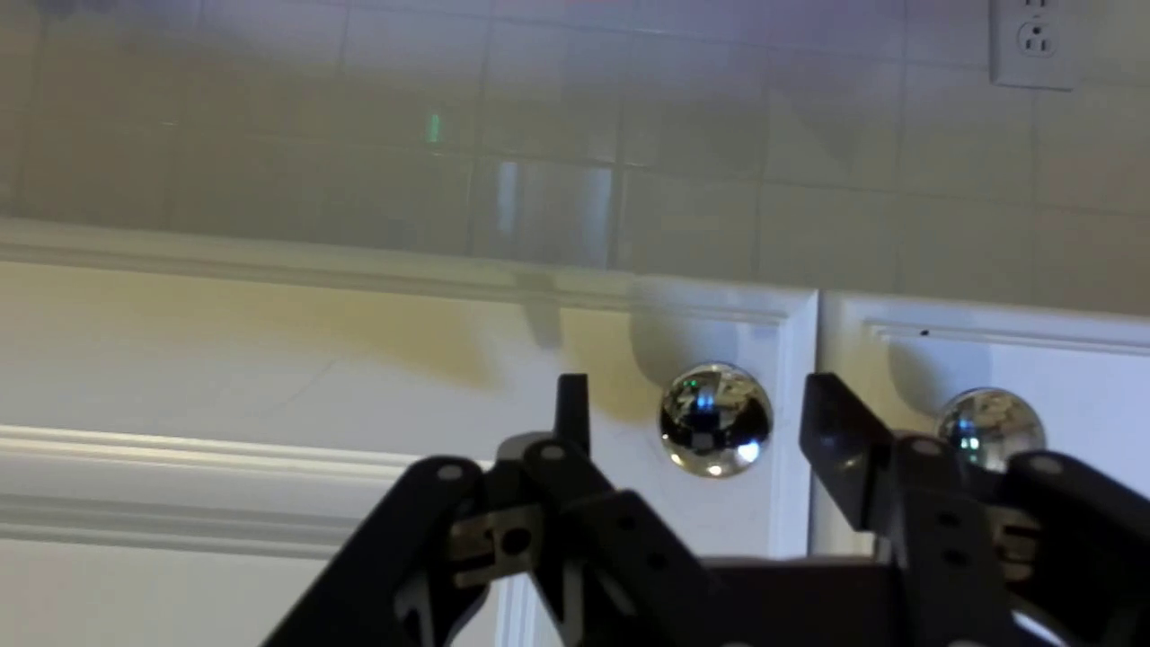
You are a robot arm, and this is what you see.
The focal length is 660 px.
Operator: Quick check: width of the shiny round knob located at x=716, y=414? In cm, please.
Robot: Something like 3.2 cm.
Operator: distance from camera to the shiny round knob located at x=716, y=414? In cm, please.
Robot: Roughly 19.1 cm.
